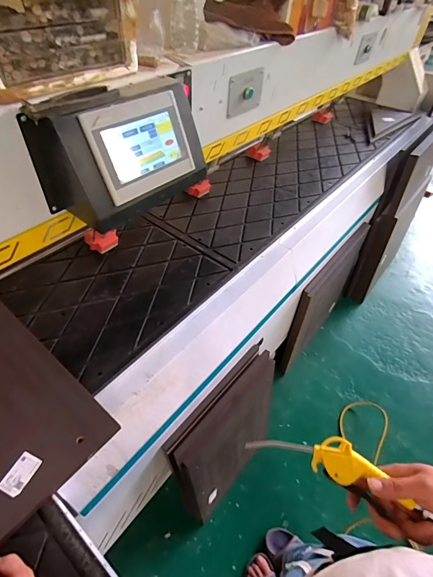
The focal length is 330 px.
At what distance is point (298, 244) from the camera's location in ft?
3.682

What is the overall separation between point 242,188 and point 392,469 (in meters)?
1.018

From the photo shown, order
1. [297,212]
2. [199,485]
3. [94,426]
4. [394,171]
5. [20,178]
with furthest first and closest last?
[394,171] > [297,212] > [199,485] > [94,426] > [20,178]

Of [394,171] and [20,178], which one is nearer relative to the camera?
[20,178]

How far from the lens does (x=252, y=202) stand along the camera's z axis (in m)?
1.179

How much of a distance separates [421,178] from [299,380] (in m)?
1.318

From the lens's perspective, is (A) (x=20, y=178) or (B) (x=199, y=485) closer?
(A) (x=20, y=178)

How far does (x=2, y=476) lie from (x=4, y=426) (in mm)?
89

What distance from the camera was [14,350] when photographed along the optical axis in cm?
69.8

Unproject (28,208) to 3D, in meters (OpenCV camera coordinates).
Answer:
(-0.332, -0.143, 0.572)

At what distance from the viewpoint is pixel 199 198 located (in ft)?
3.890

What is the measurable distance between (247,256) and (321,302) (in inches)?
39.49

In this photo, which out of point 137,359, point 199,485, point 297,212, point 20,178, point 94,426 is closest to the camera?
point 20,178

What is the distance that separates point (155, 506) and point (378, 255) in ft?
5.296

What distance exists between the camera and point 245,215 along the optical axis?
1138 millimetres

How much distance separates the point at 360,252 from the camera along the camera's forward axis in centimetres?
175.2

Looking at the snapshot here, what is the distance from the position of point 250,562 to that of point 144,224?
120.6 cm

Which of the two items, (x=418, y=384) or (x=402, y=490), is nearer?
(x=402, y=490)

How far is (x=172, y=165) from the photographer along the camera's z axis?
2.098 ft

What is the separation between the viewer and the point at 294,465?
140.0 cm

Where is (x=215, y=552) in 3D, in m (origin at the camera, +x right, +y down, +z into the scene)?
(-0.006, 0.944, 1.196)

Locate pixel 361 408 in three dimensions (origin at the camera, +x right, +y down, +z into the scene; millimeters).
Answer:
(673, 559, 1570)

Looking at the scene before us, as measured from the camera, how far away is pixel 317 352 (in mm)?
1786
